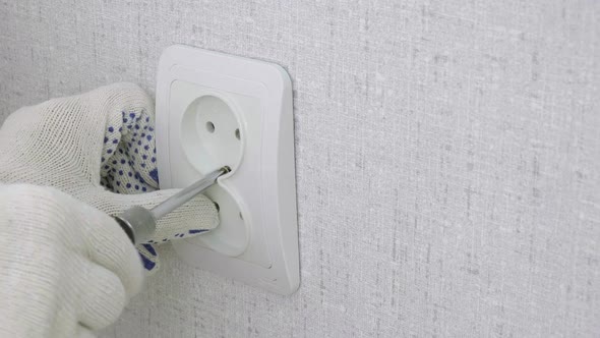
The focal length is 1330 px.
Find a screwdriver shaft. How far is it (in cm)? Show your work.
Pixel: (187, 193)
Endpoints: (153, 215), (228, 168)
Apparent size = √((228 − 153)² + (215 − 168)²) = 89 px
True size ≈ 4.2 cm
Distance = focal length × true size / apparent size = 1330 × 4.2 / 89 = 62.8 cm
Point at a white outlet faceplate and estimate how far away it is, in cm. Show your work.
Pixel: (240, 142)
Endpoints: (201, 50), (271, 290)
Apparent size = √((271 − 201)² + (290 − 50)²) = 250 px
True size ≈ 12.0 cm
Distance = focal length × true size / apparent size = 1330 × 12.0 / 250 = 63.8 cm
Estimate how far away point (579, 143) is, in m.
0.54
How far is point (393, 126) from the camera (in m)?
0.59
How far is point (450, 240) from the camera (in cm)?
59.0
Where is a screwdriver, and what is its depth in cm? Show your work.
Pixel: (148, 218)
Endpoints: (125, 231), (229, 168)
Apparent size = √((229 − 125)² + (231 − 168)²) = 122 px
True size ≈ 5.6 cm
Distance = focal length × true size / apparent size = 1330 × 5.6 / 122 = 61.0 cm
